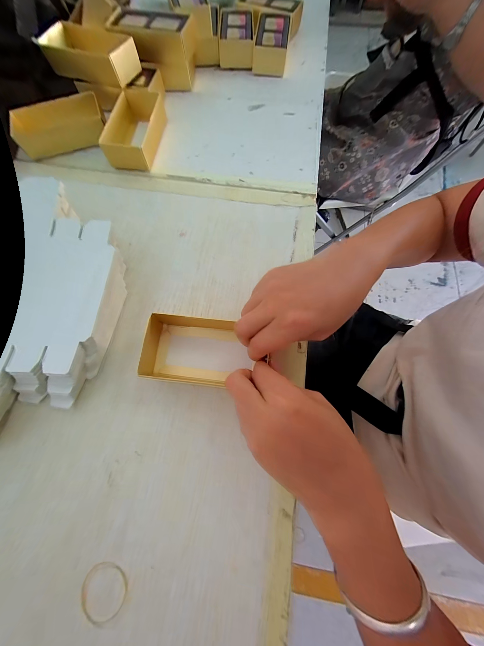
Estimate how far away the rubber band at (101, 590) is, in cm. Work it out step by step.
Edges: (102, 561), (102, 626)
Actual size ~ 4.9 cm
Size in the image = 626 - 561 = 65 px
Focal length ~ 210 px
Distance from the camera = focal length * actual size / size in the image = 210 * 4.9 / 65 = 15.8 cm
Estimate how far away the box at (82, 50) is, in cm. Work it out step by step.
Edges: (35, 42), (140, 63)
Actual size ~ 15.2 cm
Size in the image = sqrt((140 - 35)**2 + (63 - 42)**2) = 107 px
Distance from the camera = focal length * actual size / size in the image = 210 * 15.2 / 107 = 29.8 cm
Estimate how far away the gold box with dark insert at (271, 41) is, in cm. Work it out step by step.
Edges: (274, 13), (267, 76)
Actual size ~ 11.1 cm
Size in the image = sqrt((274 - 267)**2 + (76 - 13)**2) = 63 px
Distance from the camera = focal length * actual size / size in the image = 210 * 11.1 / 63 = 37.0 cm
